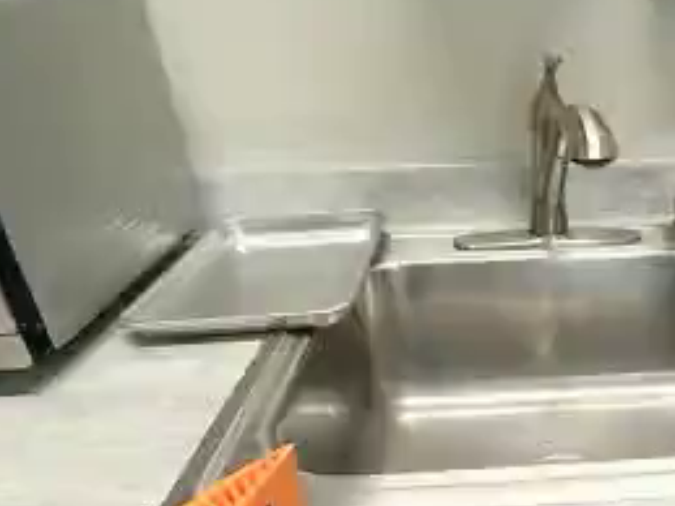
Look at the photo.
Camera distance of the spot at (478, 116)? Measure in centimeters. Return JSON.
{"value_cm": 89.2}
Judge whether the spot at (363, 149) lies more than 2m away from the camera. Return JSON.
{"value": false}
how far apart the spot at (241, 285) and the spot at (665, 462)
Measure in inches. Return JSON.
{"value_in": 21.1}
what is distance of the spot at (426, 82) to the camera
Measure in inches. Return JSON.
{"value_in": 35.1}
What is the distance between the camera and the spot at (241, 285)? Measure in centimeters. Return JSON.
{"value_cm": 80.5}
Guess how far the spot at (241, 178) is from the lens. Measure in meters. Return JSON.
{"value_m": 0.977}
